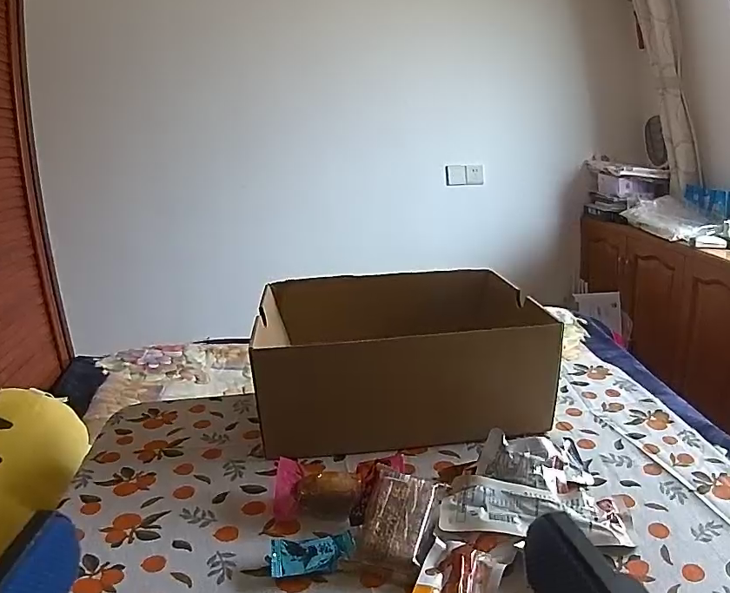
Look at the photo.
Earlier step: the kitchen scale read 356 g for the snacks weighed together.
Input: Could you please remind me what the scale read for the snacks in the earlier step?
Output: 356 g
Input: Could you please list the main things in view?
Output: Open box, packaged snacks, patterned cloth, wooden cabinet, wall socket
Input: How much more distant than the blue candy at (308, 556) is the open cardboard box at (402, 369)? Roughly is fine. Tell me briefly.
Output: By about 5 in.
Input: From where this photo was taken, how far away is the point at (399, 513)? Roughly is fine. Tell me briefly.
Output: Somewhere near 15 in.
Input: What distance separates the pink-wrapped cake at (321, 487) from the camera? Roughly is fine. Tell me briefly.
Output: Depth: 16 in.
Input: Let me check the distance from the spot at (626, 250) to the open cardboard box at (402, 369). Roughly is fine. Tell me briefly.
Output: My estimate is 76 in.
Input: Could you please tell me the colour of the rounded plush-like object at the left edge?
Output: Yellow
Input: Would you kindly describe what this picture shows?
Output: An open cardboard box stands on a patterned cloth with several wrapped snacks in front of it, in a room with a pale wall and a wooden cabinet.
